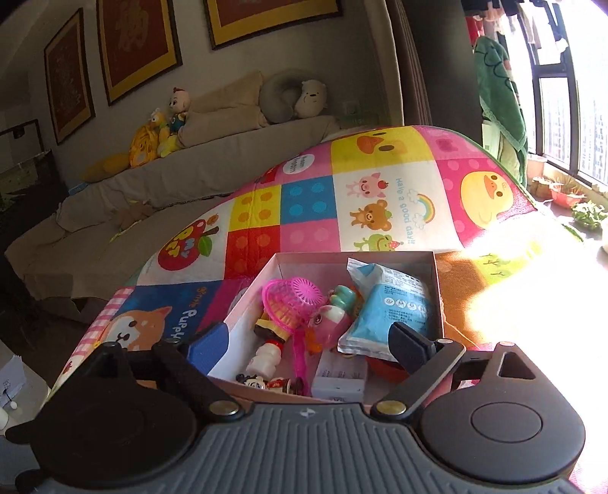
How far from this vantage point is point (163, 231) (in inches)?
41.07

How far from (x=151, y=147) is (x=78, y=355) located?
1485 mm

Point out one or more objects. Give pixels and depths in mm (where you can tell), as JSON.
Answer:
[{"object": "pink toy net", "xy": [293, 300]}, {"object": "white case", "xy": [338, 376], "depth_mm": 223}, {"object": "grey sofa", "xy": [152, 198], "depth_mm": 1423}, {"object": "small white bottle", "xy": [266, 357], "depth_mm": 266}, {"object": "pink figure toy", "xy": [327, 319], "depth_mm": 252}]

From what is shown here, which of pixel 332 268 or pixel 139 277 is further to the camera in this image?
pixel 139 277

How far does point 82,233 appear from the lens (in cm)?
151.9

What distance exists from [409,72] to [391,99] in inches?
4.10

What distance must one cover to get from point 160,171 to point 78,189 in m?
1.074

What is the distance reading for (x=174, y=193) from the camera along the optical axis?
1.371m

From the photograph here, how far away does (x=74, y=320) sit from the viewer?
1301 millimetres

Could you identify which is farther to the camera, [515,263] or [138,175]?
[138,175]

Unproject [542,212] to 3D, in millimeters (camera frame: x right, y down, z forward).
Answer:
(454, -85, 404)

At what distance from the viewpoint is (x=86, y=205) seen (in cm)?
158.7

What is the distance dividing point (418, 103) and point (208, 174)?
1003 millimetres

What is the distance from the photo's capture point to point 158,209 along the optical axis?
55.35 inches

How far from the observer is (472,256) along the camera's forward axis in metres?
0.388

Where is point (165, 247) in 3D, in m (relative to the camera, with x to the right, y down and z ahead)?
(-0.299, -0.020, 0.543)

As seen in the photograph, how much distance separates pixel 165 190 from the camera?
54.32 inches

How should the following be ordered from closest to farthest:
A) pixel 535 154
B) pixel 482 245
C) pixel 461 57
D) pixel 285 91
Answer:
pixel 482 245, pixel 461 57, pixel 285 91, pixel 535 154
